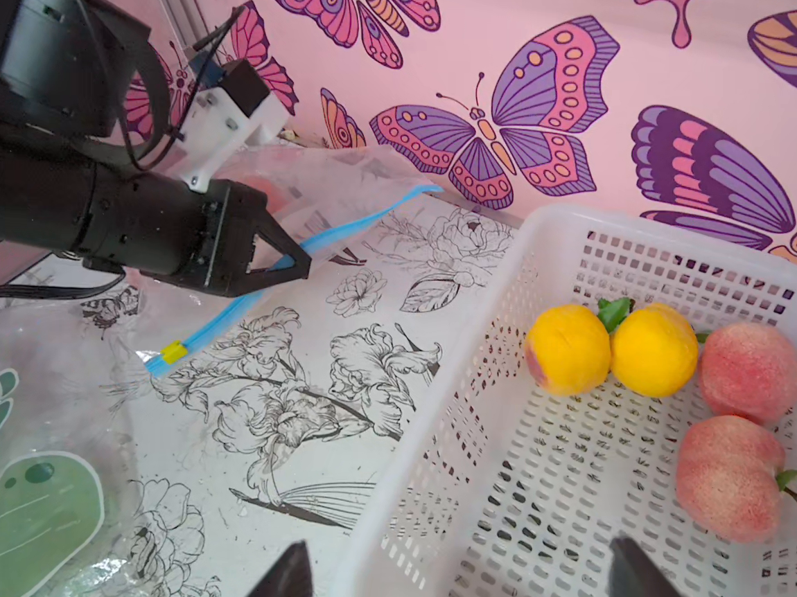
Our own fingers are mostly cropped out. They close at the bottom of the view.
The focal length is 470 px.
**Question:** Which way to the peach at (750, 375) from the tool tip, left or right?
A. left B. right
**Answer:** B. right

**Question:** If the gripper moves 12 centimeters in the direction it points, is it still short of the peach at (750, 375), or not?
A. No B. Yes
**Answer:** B. Yes

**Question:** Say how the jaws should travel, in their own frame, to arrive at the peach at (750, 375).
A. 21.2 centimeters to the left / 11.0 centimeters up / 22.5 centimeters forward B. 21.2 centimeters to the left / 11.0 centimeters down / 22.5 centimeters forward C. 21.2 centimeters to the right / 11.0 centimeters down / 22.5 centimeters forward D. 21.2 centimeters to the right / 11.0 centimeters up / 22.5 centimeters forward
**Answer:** C. 21.2 centimeters to the right / 11.0 centimeters down / 22.5 centimeters forward

